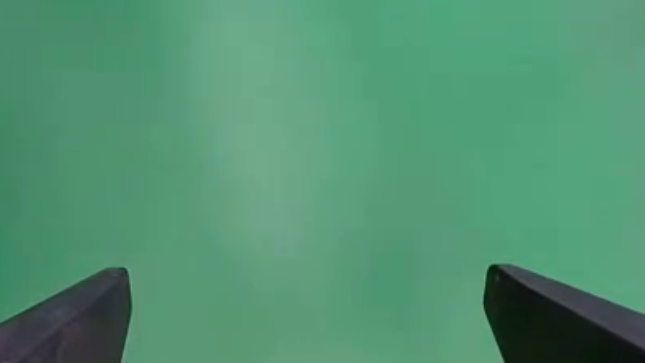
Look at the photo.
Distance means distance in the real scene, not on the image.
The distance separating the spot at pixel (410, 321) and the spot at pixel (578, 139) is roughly 12.5 cm.
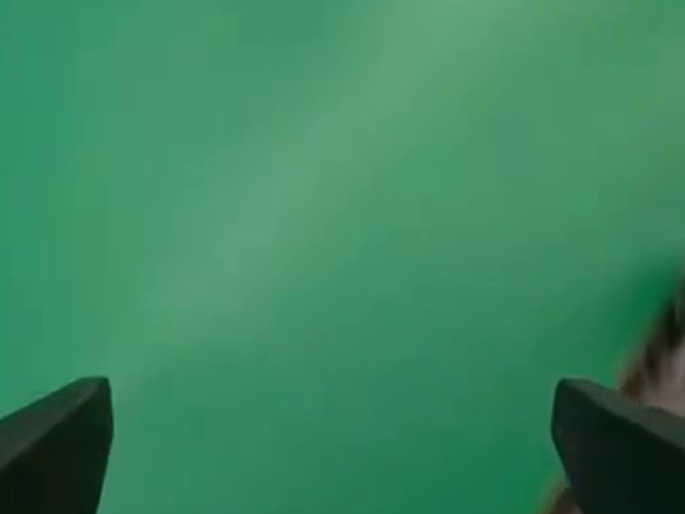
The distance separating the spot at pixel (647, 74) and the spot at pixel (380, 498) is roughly 30.3 cm.
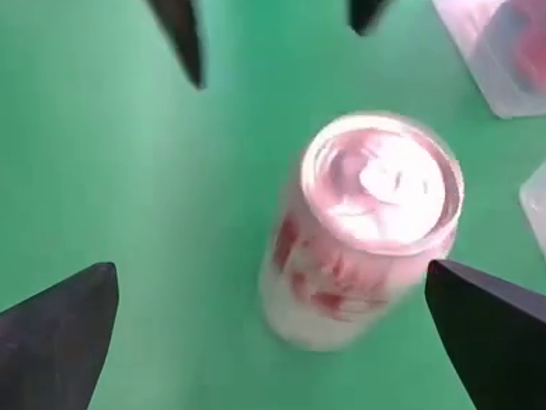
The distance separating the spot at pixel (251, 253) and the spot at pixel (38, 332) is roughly 20.0 cm.
